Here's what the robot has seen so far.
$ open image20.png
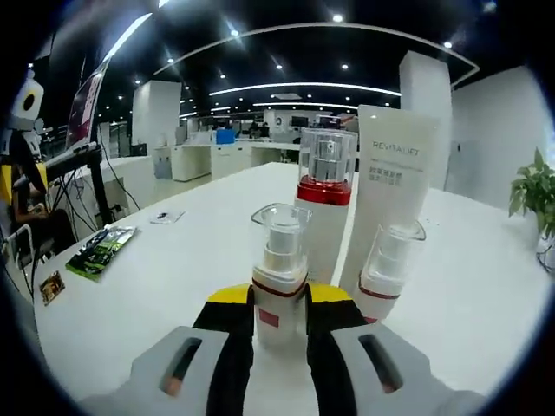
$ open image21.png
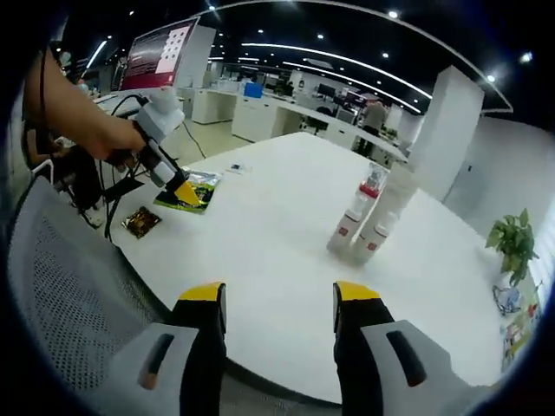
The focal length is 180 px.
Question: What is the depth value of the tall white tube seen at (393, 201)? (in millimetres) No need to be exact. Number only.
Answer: 260

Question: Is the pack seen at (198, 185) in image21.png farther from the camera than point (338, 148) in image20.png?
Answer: yes

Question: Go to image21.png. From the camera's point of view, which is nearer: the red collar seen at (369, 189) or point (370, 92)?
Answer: red collar seen at (369, 189)

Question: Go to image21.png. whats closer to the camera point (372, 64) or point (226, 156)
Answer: point (226, 156)

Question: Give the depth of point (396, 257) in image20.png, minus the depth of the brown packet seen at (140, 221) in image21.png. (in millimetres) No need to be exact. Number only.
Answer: -172

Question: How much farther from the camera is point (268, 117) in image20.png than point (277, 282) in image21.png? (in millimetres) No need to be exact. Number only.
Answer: 4951

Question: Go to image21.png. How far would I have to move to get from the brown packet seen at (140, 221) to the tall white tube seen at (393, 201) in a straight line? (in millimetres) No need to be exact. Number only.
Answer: 436

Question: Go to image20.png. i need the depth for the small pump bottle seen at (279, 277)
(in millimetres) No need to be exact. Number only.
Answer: 90

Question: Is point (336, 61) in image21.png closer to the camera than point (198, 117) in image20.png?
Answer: yes

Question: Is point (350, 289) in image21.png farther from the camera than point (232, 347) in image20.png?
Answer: yes

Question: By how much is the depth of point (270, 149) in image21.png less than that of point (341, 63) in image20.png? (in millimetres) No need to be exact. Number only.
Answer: 2357

